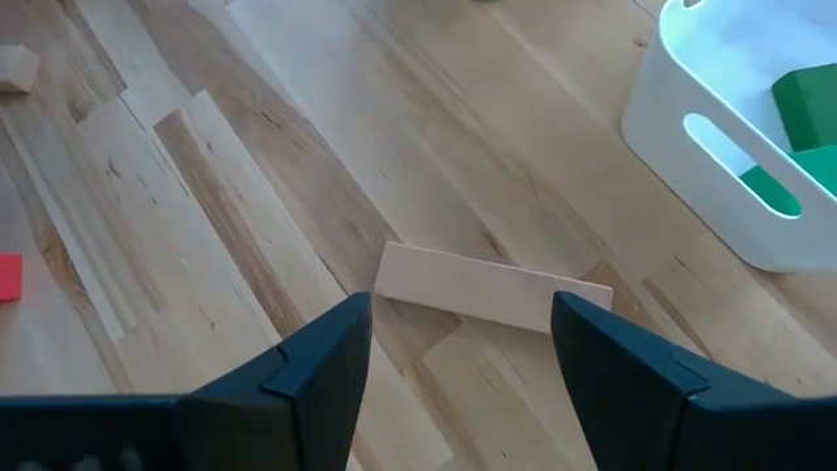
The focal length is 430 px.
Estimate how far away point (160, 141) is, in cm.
28.0
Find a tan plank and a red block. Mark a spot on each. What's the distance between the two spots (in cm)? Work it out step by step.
Tan plank: at (468, 287), depth ~ 23.3 cm
Red block: at (9, 259), depth ~ 26.7 cm
Gap in the image plane ~ 28.8 cm
Depth gap = 26.7 - 23.3 = 3.4 cm
Straight-line distance = sqrt(gap in the image plane**2 + depth gap**2) = sqrt(28.8**2 + 3.4**2) = 29.0 cm
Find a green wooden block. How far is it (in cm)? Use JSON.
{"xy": [806, 87], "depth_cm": 22.0}
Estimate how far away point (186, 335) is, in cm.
24.7
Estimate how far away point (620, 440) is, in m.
0.07
